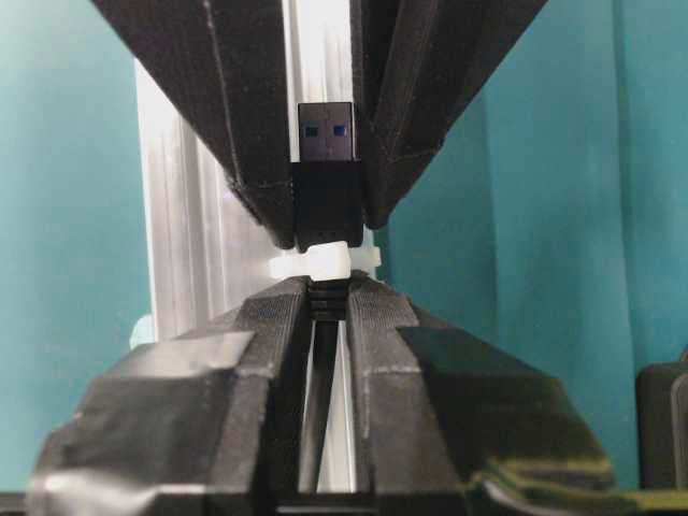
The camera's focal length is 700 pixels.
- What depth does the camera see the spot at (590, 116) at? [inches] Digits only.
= 9.0
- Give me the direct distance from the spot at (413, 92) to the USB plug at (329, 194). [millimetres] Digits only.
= 55
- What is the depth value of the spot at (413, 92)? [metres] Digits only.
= 0.098
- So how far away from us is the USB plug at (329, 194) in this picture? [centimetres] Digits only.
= 15.1
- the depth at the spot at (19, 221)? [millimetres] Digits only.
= 204
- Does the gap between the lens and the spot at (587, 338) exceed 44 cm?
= No
